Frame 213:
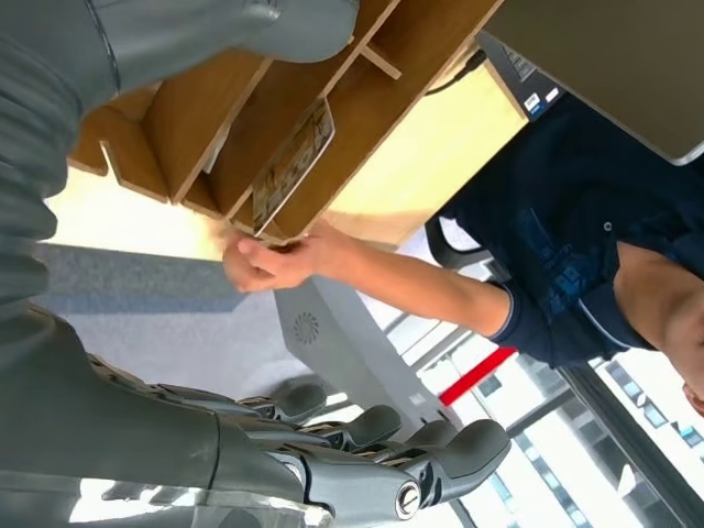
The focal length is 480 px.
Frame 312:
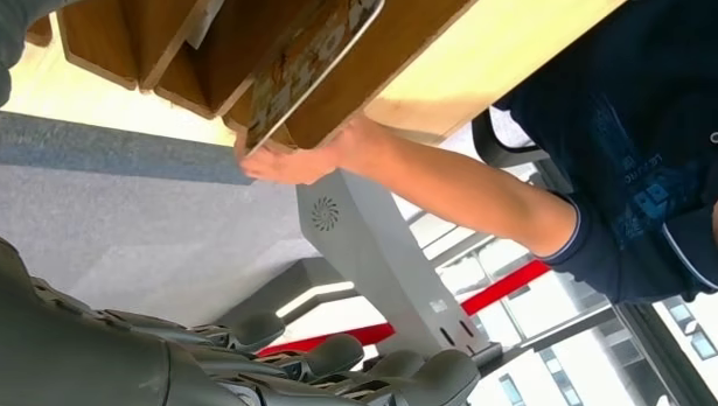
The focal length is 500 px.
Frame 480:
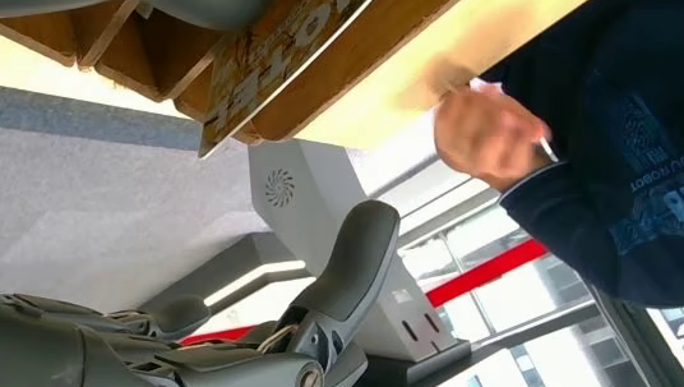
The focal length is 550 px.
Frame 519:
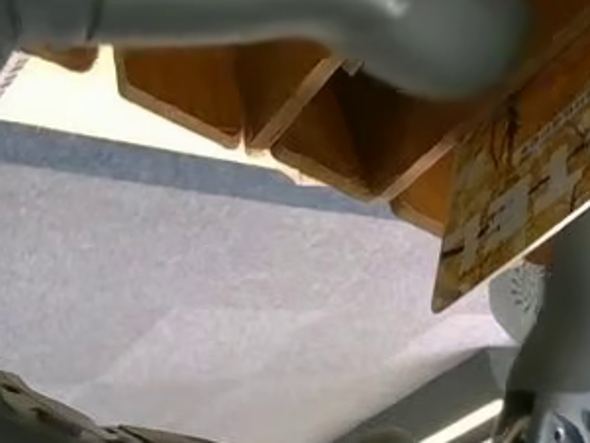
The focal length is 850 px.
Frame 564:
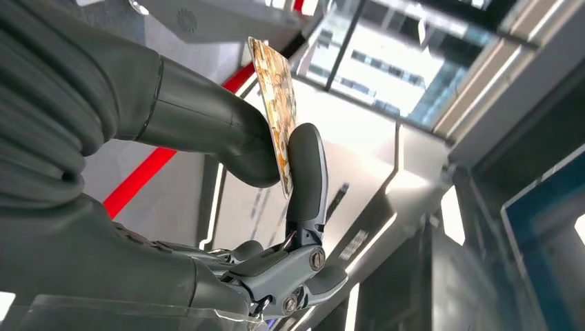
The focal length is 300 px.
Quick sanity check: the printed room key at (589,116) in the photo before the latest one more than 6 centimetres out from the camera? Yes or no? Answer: Yes.
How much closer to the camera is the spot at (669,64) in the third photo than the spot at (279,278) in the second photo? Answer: 236.9 centimetres.
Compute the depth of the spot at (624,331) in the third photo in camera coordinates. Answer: Approximately 304.4 centimetres.
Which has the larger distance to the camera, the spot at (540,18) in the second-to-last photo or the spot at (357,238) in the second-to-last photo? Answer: The spot at (357,238) in the second-to-last photo.
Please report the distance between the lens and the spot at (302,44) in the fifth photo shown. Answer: Approximately 103.4 centimetres.
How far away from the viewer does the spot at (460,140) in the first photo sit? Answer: Approximately 53.0 centimetres.
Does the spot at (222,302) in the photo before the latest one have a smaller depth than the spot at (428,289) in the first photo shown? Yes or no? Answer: No.
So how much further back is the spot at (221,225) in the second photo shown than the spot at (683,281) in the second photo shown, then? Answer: Approximately 164.3 centimetres.
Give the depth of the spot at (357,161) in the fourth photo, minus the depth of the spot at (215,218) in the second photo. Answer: -198.6 centimetres.
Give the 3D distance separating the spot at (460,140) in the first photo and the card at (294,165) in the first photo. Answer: Approximately 38.4 centimetres.
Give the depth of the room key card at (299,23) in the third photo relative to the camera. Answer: Approximately 11.0 centimetres.
